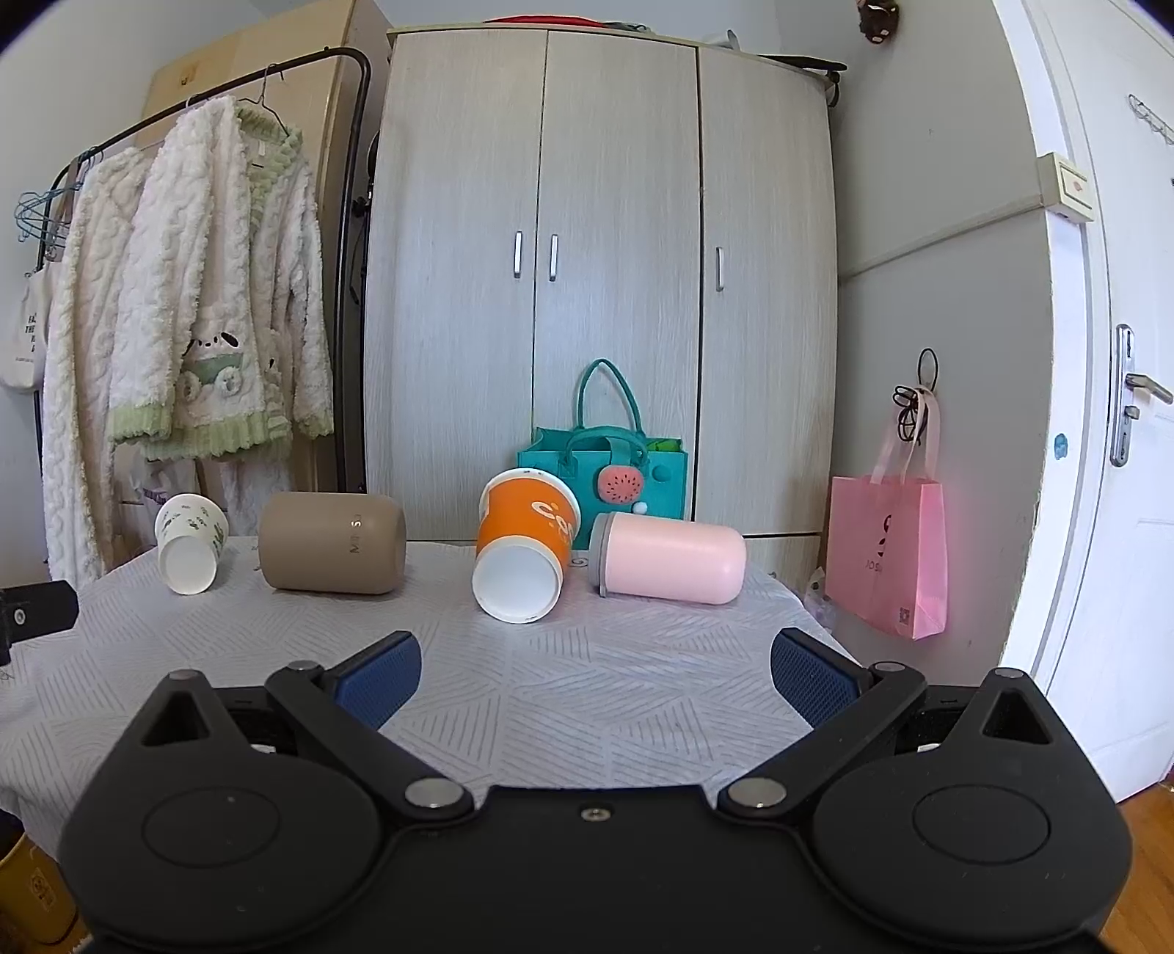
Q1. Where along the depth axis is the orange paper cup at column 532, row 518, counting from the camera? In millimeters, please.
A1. around 387 mm

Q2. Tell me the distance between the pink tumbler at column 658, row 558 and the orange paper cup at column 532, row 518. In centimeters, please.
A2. around 9.5 cm

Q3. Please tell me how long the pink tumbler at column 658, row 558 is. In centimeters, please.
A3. around 11.5 cm

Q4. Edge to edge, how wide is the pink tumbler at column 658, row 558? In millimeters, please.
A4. around 59 mm

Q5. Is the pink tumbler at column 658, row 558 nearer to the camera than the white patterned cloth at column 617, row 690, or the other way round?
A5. the white patterned cloth

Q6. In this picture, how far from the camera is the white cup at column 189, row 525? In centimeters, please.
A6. around 35.2 cm

